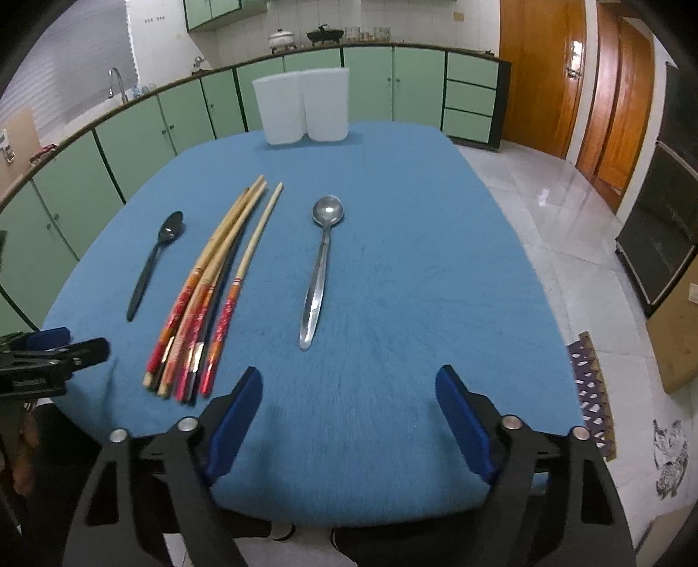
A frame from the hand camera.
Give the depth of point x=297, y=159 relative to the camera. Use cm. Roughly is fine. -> 34
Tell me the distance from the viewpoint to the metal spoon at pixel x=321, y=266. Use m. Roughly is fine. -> 0.19
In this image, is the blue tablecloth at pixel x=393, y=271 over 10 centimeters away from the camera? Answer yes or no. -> yes
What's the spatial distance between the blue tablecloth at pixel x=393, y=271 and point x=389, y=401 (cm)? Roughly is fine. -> 10
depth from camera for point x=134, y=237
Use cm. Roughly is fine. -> 27
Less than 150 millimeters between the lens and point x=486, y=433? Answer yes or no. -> yes
